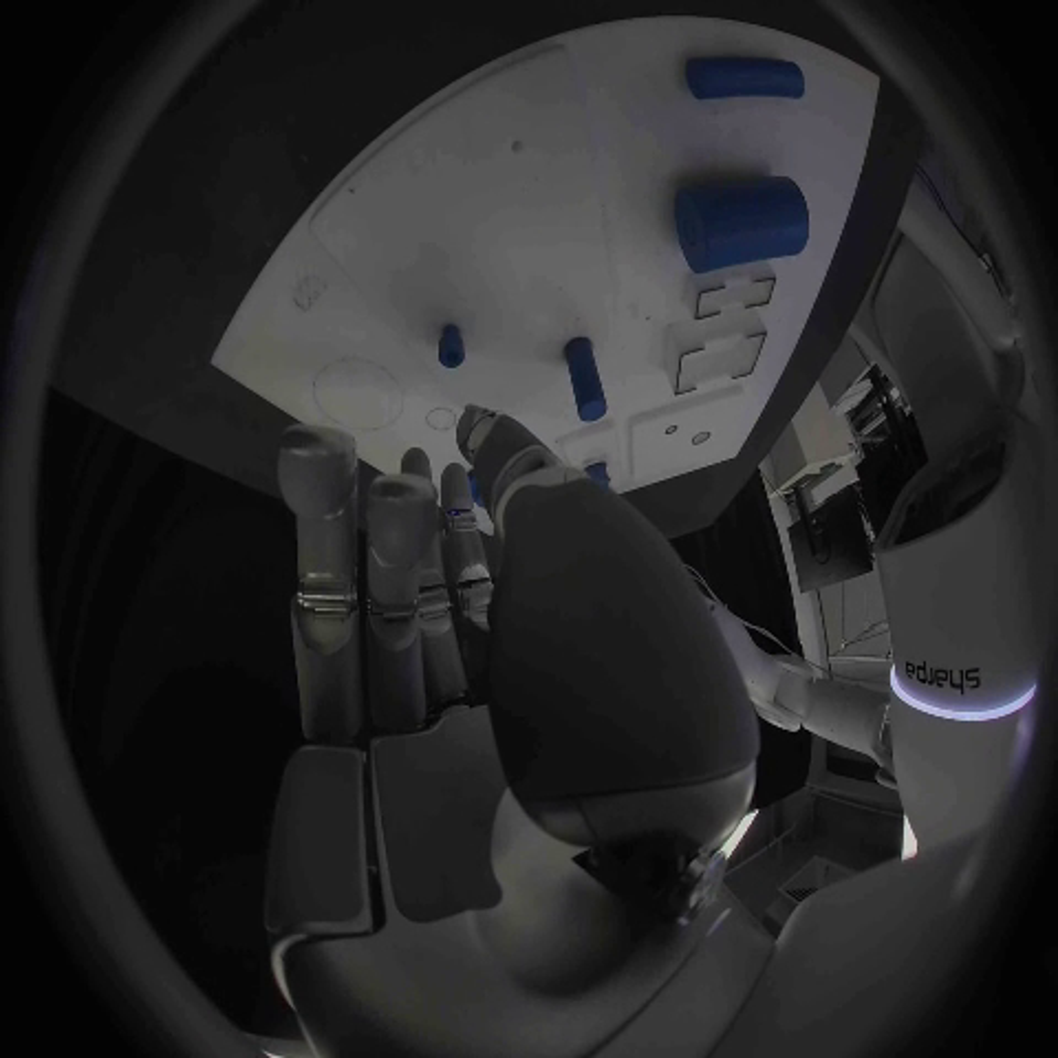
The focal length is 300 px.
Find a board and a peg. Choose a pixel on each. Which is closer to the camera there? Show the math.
Board: pixel (510, 199), depth ≈ 8.6 cm
Peg: pixel (583, 375), depth ≈ 14.5 cm
Comparison: 8.6 < 14.5
Closer: board
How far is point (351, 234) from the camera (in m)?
0.08
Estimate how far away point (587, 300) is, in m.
0.13
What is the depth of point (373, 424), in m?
0.20
